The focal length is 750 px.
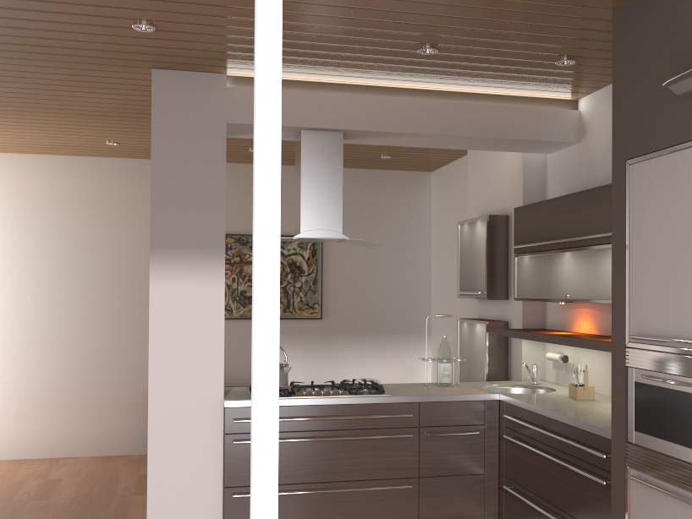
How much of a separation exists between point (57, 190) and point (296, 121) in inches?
135

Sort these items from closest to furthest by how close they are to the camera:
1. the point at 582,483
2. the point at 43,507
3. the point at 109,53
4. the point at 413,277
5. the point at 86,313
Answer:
1. the point at 582,483
2. the point at 109,53
3. the point at 43,507
4. the point at 86,313
5. the point at 413,277

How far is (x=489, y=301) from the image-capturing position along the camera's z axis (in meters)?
5.60

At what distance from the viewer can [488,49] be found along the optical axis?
3.71 metres

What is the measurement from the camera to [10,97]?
4783 mm

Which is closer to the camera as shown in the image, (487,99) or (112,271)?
(487,99)

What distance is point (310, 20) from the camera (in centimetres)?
336

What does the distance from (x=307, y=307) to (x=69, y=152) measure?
2532 mm

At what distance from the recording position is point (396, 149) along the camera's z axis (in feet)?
20.8

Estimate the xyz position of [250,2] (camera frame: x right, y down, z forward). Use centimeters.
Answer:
(-39, -107, 316)

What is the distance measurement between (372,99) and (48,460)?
4460 millimetres

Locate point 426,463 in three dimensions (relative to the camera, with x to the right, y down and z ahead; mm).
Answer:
(463, 1171, 4259)

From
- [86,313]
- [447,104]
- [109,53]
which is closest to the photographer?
[109,53]

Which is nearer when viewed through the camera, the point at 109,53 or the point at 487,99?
the point at 109,53

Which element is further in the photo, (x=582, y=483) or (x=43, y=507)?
(x=43, y=507)

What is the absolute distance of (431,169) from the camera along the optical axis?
24.1 ft

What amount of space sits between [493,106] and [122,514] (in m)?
3.58

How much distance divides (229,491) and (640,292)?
7.82 feet

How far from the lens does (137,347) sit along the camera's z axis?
6.87 m

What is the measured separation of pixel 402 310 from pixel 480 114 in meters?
3.21

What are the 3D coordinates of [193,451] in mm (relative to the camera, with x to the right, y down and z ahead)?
(-831, 1048, 4079)

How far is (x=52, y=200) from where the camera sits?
6781mm

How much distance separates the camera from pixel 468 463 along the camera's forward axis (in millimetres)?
4311
